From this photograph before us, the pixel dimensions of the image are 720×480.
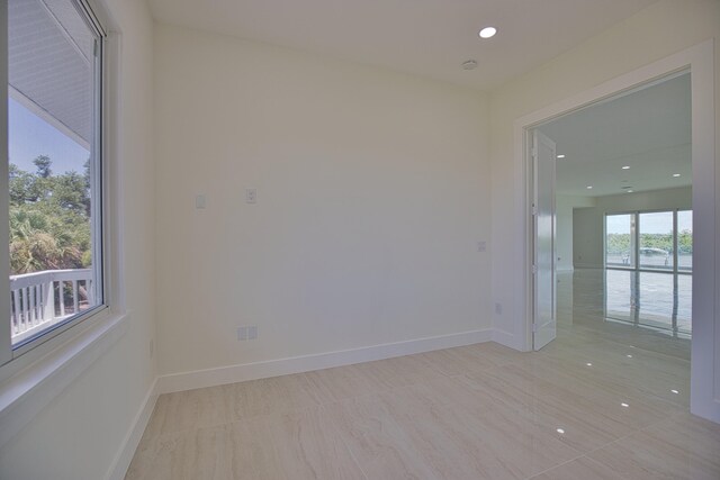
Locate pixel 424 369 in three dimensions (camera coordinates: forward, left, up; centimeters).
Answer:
(293, -60, -120)

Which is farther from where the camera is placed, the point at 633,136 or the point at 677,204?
the point at 677,204

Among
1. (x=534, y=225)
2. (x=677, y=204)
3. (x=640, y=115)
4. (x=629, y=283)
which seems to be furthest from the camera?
(x=677, y=204)

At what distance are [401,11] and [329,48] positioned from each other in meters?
0.76

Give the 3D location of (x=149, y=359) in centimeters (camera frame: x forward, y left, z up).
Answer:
(221, 148, -84)

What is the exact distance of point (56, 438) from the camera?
3.31 feet

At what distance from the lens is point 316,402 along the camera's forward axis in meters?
2.32

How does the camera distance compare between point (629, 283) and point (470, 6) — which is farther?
point (629, 283)

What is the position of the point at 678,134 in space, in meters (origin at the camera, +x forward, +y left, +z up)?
(5.07, -5.12, 1.70)

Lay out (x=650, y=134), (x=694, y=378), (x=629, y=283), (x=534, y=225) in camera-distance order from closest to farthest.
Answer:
1. (x=694, y=378)
2. (x=534, y=225)
3. (x=650, y=134)
4. (x=629, y=283)

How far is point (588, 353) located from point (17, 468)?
4.13 metres

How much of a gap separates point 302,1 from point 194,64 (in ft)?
3.32

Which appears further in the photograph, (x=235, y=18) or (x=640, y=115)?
(x=640, y=115)

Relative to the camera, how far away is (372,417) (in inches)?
84.0

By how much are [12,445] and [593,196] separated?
16249 mm

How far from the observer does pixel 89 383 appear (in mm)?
1257

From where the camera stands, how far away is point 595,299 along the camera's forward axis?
627 cm

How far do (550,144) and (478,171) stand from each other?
0.93m

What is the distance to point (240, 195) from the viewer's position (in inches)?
105

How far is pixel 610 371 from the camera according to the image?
2838 millimetres

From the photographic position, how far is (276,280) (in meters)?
2.79

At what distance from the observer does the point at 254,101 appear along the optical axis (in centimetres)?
272

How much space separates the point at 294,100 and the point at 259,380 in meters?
2.48
